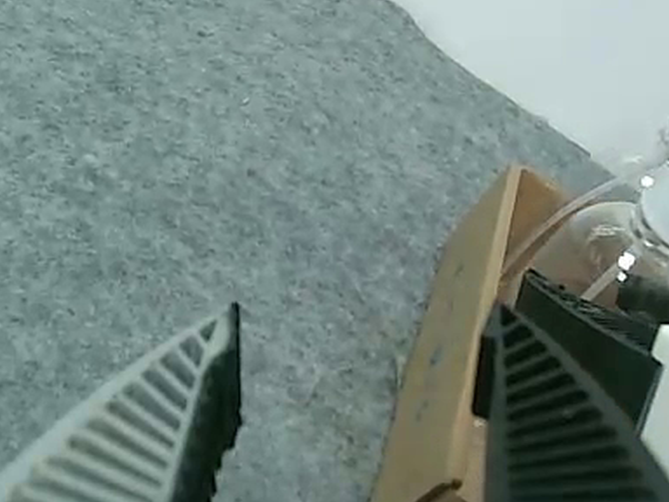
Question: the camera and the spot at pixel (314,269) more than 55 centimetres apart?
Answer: nope

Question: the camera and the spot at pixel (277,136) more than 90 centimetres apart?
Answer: nope

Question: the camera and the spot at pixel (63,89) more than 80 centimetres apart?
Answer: nope

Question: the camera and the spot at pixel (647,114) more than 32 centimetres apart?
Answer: yep

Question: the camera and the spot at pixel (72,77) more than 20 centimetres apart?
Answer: yep

